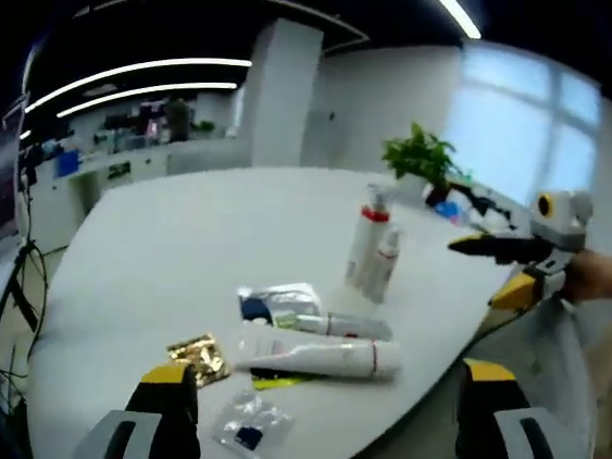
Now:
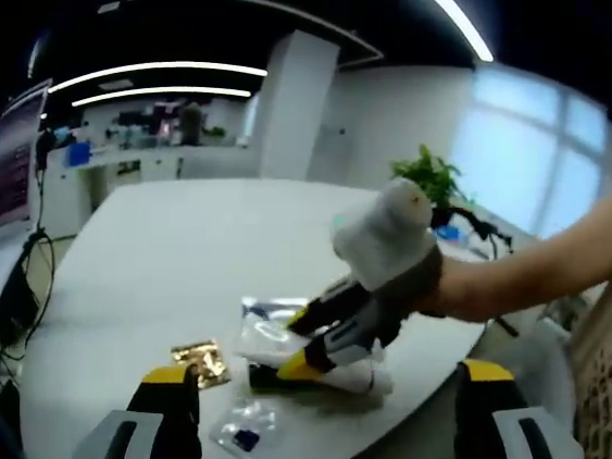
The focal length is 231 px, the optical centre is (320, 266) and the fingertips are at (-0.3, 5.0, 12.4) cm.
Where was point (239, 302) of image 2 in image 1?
[235, 294]
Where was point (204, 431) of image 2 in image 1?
[205, 430]
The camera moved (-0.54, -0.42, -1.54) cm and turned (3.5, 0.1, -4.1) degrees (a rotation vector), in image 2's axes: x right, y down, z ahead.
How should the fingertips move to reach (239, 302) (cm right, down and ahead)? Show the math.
In image 1: (235, 294)
Lens distortion: small
Without the rotation = (235, 294) rotated by (-3.5, -0.1, 4.1) degrees = (232, 302)
Disparity in x = 232 − 239 = -7 px, too small to triangulate
Estimated depth ≈ 33.7 cm
Right of the camera ≈ -12.4 cm
Down from the camera ≈ 5.5 cm
From the fingertips = (right, down, depth) − fingertips = (-12.4, 5.5, 33.7) − (-0.3, 5.0, 12.4) = (-12.1, 0.5, 21.3) cm
Between the fingers? no
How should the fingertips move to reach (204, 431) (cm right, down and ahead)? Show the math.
In image 1: (205, 430)
Lens distortion: too large to triangulate
Estimated depth ≈ 16.2 cm
Right of the camera ≈ -11.3 cm
Down from the camera ≈ 16.1 cm
From the fingertips = (right, down, depth) − fingertips = (-11.3, 16.1, 16.2) − (-0.3, 5.0, 12.4) = (-11.0, 11.1, 3.8) cm
Between the fingers? no
